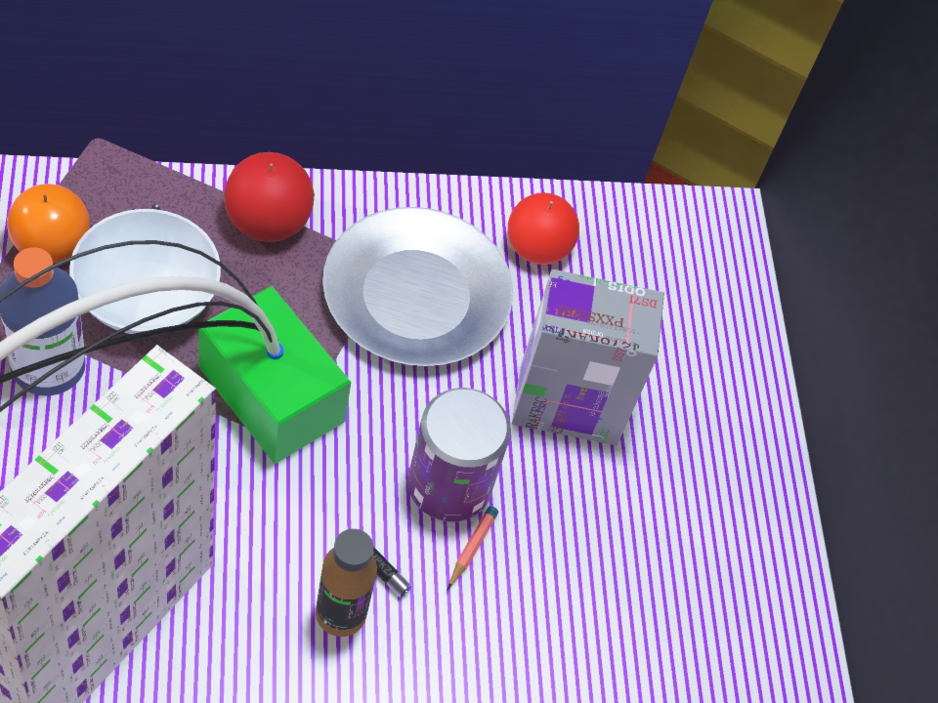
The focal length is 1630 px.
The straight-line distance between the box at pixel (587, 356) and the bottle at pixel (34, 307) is 0.5m.
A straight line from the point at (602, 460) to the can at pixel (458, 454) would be 0.2m long.
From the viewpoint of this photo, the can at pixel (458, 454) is 1.3m away.
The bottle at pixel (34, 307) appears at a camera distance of 1.3m.
